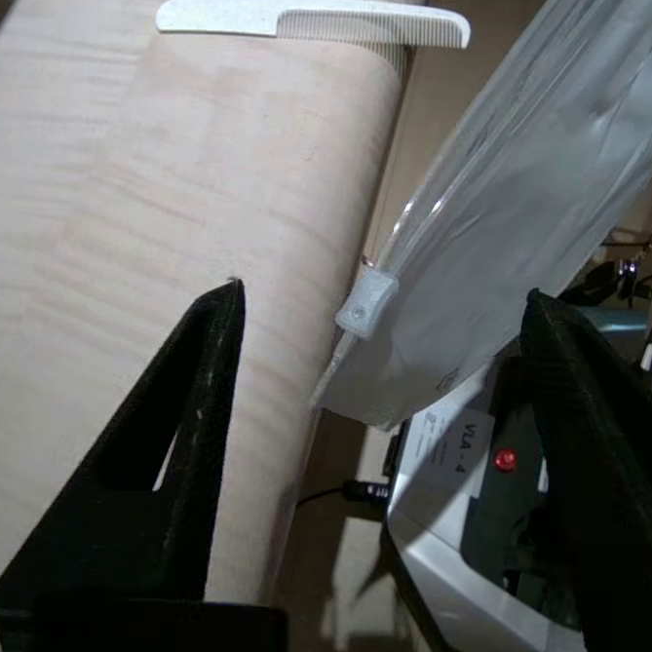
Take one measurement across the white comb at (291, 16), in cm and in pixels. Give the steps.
Actual size ≈ 16.7 cm
Endpoints: (158, 9), (469, 27)
Apparent size = sqrt((469 - 158)^2 + (27 - 9)^2) = 312 px
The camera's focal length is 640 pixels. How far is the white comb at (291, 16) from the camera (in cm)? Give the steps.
Distance from the camera = focal length * actual size / apparent size = 640 * 16.7 / 312 = 34.3 cm
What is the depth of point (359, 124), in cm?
32.8
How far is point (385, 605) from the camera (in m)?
0.953
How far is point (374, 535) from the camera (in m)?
0.982
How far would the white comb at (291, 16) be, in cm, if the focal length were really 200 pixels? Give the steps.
Distance from the camera = focal length * actual size / apparent size = 200 * 16.7 / 312 = 10.7 cm
